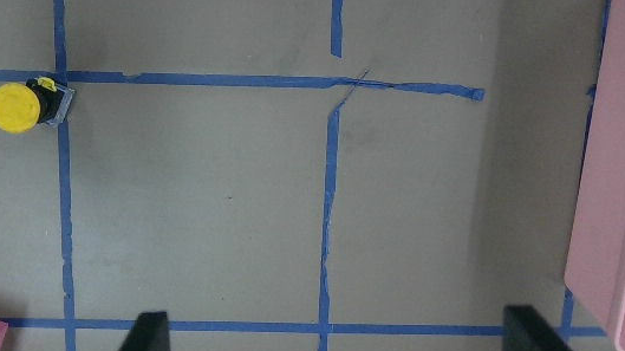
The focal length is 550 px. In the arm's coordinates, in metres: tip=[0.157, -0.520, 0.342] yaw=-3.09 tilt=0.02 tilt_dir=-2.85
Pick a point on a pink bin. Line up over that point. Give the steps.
Pink bin: at (616, 274)
Where the gripper would land: (300, 151)
Offset right in the picture: about 0.245 m
Offset up in the picture: about -0.094 m
Picture right, in the arm's axes = (cos(yaw), sin(yaw)) = (cos(-3.09), sin(-3.09)) = (-0.999, -0.052)
Picture up, in the arm's axes = (-sin(yaw), cos(yaw)) = (0.052, -0.999)
Move = offset right * picture right + offset up * picture up = 0.245 * (-0.999, -0.052) + (-0.094) * (0.052, -0.999) = (-0.250, 0.081) m
New position = tip + move = (0.157, -0.520) + (-0.250, 0.081) = (-0.093, -0.439) m
Distance to move = sqrt((-0.250)^2 + 0.081^2) = 0.263 m
Lined up already (within 0.02 m)? 0.263 >= 0.02, so no
